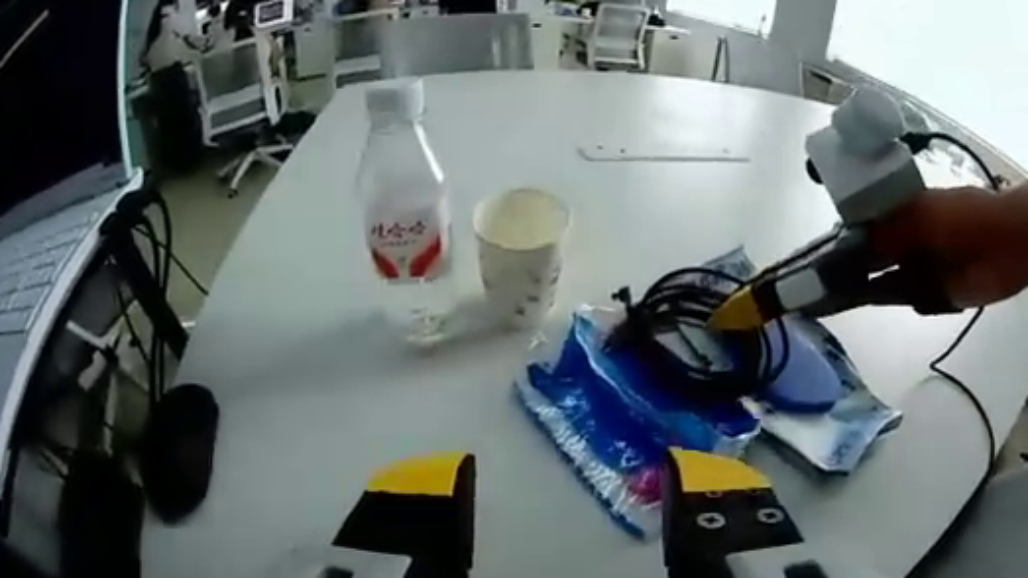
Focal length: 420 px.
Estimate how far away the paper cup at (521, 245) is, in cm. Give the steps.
Actual size ≈ 10.0 cm
Edge pixels: (521, 189), (521, 327)
Size in the image = 327 - 189 = 138 px
Depth = focal length · actual size / size in the image = 420 · 10.0 / 138 = 30.4 cm
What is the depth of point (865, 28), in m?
1.894
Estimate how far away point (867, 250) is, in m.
0.197
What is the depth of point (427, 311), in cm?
26.3
